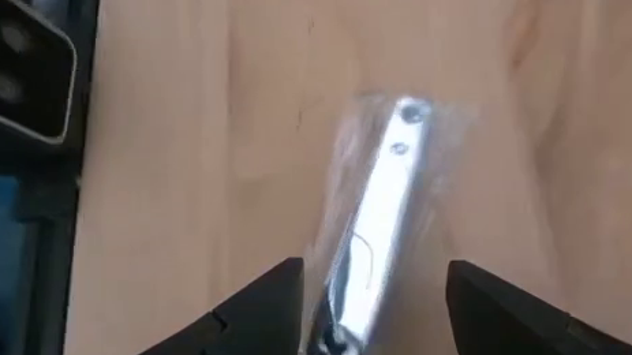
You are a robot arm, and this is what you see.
**gap between jaw tips and the wrapped nail clipper at (374, 231)?**
1.7 cm

